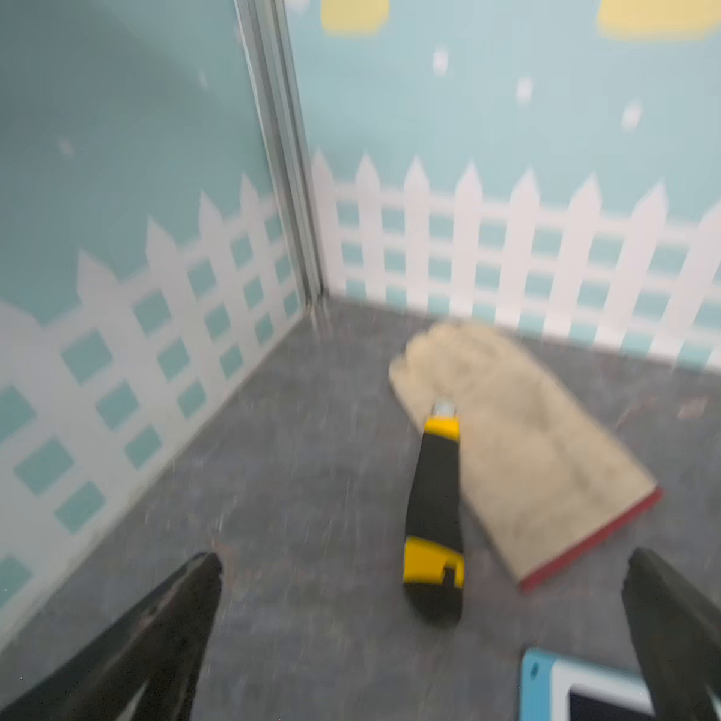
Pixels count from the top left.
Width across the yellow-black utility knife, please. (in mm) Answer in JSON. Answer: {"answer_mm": 36}
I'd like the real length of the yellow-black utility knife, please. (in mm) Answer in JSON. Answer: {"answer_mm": 152}
